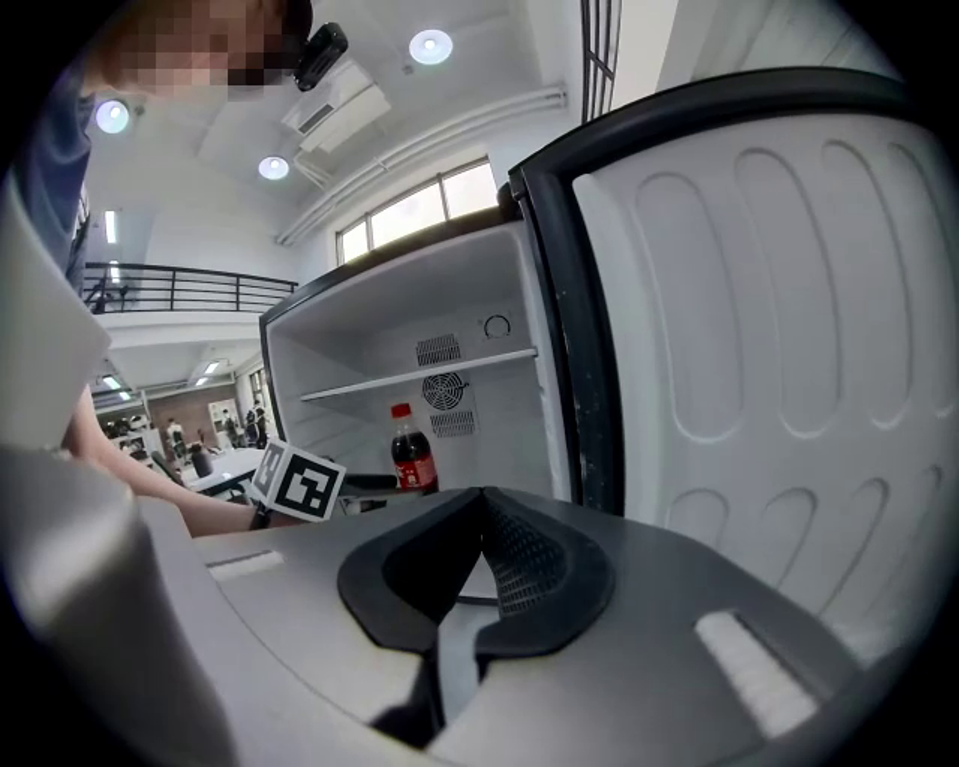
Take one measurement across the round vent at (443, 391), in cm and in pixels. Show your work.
True span ≈ 7.7 cm
Endpoints: (423, 391), (462, 391)
Span in pixels = 462 − 423 = 39 px
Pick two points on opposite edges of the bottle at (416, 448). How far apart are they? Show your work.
True span ≈ 5.6 cm
Endpoints: (393, 454), (429, 445)
Span in pixels = √((429 − 393)² + (454 − 445)²) = 37 px
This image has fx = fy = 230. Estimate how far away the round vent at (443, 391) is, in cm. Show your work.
Distance from the camera = focal length × true span / span in pixels = 230 × 7.7 / 39 = 45.4 cm
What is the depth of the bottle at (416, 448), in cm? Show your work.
Distance from the camera = focal length × true span / span in pixels = 230 × 5.6 / 37 = 34.8 cm
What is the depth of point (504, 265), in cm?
24.2
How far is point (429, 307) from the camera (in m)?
0.36
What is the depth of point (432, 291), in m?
0.29
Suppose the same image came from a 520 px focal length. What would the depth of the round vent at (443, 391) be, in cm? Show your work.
Distance from the camera = focal length × true span / span in pixels = 520 × 7.7 / 39 = 102.7 cm
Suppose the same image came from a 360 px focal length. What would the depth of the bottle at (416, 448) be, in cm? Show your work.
Distance from the camera = focal length × true span / span in pixels = 360 × 5.6 / 37 = 54.5 cm
